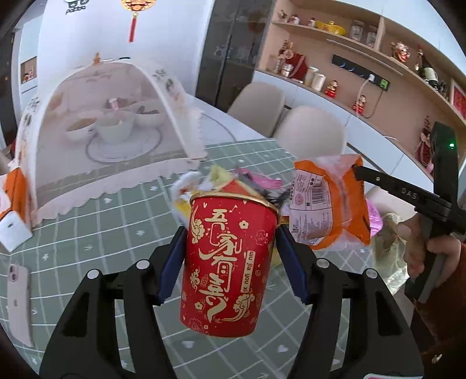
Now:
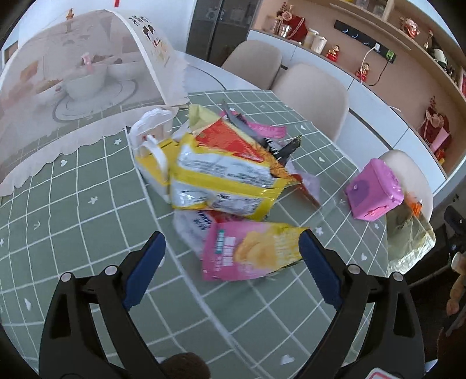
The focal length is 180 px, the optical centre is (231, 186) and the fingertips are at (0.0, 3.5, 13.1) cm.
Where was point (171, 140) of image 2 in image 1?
[199, 191]
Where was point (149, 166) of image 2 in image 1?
[184, 211]
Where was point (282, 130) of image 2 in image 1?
[280, 182]
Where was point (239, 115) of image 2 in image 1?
[247, 172]
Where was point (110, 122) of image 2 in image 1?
[145, 171]
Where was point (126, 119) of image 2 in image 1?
[159, 169]
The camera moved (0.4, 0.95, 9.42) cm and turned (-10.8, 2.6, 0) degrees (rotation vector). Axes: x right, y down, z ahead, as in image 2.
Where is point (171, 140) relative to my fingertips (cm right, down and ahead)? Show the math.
Same point in image 1: (199, 191)
Lens distortion: too large to triangulate
Estimated depth ≈ 21.4 cm
Right of the camera ≈ -7.5 cm
Down from the camera ≈ -5.7 cm
Offset = (right, down, depth) - fingertips = (-7.5, -5.7, 21.4) - (0.0, 3.5, 13.1) = (-7.5, -9.2, 8.3) cm
Between the fingers? no
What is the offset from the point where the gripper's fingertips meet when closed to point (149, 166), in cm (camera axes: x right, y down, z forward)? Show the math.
Same point in image 1: (184, 211)
Lens distortion: too large to triangulate
Estimated depth ≈ 18.4 cm
Right of the camera ≈ -9.1 cm
Down from the camera ≈ -2.1 cm
Offset = (right, down, depth) - fingertips = (-9.1, -2.1, 18.4) - (0.0, 3.5, 13.1) = (-9.1, -5.6, 5.3) cm
Between the fingers? no
